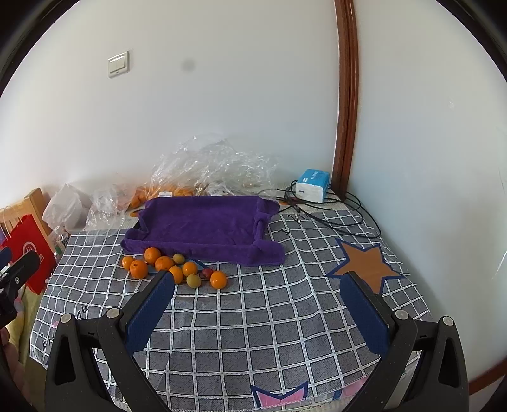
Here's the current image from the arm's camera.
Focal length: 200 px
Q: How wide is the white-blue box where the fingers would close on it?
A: 9.5 centimetres.
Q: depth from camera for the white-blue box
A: 56.6 centimetres.
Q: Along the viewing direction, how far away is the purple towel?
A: 48.2 centimetres.
